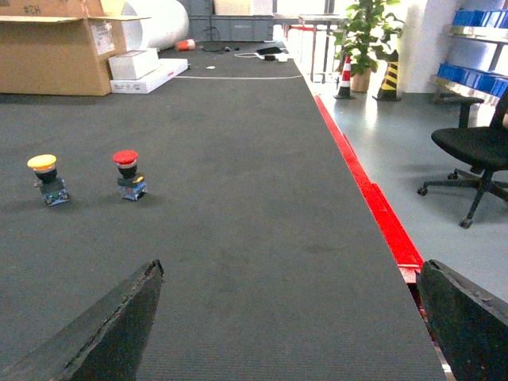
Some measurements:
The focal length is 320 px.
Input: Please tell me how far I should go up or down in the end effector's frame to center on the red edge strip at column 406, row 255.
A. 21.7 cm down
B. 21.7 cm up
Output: A
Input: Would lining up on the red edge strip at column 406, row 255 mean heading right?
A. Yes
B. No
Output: A
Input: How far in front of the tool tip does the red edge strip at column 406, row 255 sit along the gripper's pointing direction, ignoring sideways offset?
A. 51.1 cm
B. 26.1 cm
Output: B
